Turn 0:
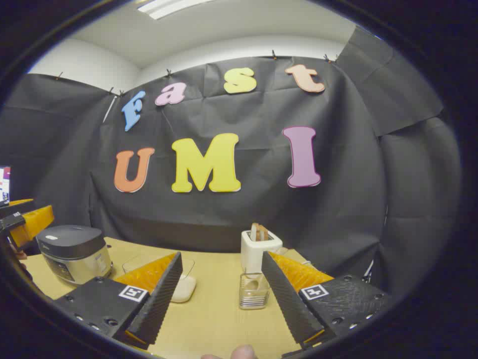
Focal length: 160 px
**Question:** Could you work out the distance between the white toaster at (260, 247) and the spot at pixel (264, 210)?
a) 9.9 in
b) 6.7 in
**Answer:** a) 9.9 in

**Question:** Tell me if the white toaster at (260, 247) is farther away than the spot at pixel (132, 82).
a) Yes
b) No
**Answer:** b) No

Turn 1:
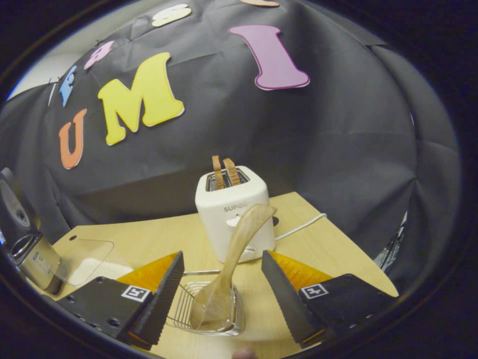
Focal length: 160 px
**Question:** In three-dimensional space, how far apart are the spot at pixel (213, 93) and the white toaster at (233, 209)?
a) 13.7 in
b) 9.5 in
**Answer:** a) 13.7 in

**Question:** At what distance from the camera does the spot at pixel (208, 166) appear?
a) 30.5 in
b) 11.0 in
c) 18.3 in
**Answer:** c) 18.3 in

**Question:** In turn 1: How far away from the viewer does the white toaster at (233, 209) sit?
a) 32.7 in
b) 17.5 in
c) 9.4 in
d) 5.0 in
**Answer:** c) 9.4 in

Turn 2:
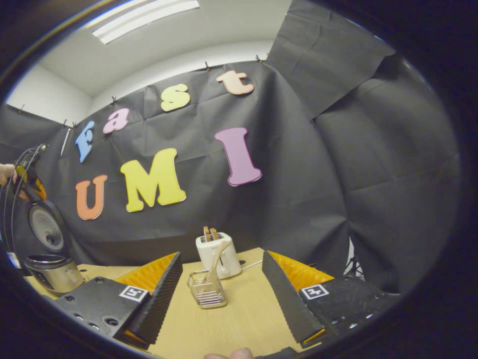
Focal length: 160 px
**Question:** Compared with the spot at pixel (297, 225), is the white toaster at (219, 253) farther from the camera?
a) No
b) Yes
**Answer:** a) No

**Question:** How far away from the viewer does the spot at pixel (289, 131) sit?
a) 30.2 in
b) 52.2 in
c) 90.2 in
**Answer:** a) 30.2 in

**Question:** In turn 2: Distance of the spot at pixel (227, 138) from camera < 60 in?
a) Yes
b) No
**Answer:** a) Yes

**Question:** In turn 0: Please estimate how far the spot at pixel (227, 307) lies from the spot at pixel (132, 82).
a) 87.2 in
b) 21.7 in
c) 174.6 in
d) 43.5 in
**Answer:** a) 87.2 in

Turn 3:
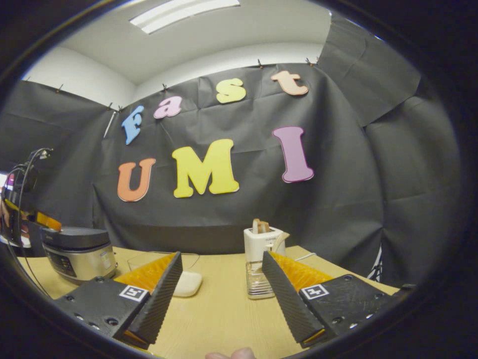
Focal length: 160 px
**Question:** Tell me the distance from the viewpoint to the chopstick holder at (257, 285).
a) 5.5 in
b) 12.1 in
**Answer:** b) 12.1 in

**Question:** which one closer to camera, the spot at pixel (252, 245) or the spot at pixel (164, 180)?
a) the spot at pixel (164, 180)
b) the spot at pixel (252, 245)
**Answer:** b) the spot at pixel (252, 245)

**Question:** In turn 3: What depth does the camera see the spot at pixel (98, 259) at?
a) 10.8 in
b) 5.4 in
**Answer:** a) 10.8 in

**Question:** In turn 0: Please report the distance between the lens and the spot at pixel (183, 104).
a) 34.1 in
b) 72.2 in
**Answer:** a) 34.1 in

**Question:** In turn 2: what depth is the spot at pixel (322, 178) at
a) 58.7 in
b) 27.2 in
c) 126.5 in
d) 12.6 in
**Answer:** b) 27.2 in

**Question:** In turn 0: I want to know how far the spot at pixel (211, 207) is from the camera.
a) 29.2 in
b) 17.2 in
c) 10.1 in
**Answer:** a) 29.2 in

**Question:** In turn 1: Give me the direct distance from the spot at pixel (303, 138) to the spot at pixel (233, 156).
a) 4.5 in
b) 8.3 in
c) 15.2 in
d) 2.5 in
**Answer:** b) 8.3 in

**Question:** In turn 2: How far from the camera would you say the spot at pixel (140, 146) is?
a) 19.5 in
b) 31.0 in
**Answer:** b) 31.0 in

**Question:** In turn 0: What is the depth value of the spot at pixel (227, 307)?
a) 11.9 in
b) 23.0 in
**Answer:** a) 11.9 in

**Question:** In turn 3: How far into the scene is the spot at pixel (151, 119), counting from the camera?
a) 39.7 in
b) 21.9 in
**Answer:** a) 39.7 in

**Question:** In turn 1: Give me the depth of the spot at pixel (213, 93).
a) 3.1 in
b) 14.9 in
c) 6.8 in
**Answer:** b) 14.9 in

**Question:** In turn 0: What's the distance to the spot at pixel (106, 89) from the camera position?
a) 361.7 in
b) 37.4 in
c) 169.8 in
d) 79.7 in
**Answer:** b) 37.4 in

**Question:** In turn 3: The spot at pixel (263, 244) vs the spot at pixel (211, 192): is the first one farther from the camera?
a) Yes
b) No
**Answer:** b) No

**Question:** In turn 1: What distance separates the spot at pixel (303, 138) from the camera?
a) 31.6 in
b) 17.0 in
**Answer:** b) 17.0 in

